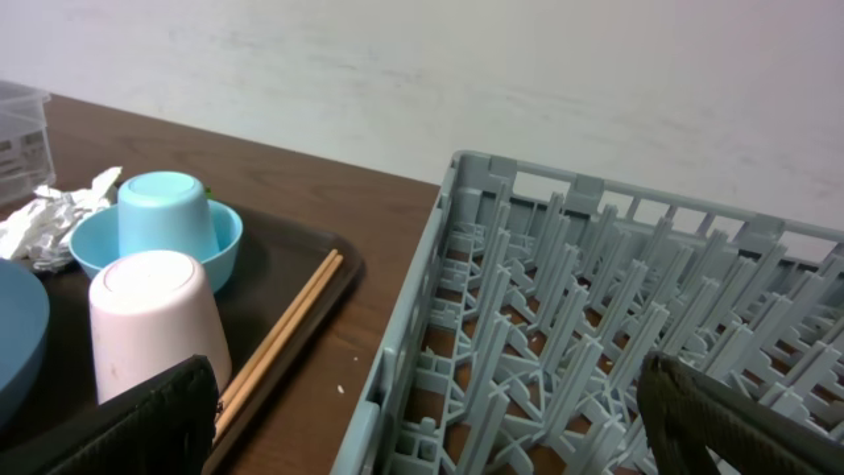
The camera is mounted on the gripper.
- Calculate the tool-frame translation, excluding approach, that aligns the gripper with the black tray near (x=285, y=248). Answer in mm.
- 132 mm left, then 114 mm down
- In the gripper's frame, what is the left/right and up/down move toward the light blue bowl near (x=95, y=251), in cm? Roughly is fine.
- 24 cm left, then 7 cm down
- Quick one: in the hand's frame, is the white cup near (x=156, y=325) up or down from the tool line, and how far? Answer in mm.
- 61 mm down
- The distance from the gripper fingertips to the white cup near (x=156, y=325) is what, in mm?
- 181 mm
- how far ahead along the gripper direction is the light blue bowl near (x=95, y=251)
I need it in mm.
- 211 mm
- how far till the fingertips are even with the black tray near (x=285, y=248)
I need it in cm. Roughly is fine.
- 30 cm
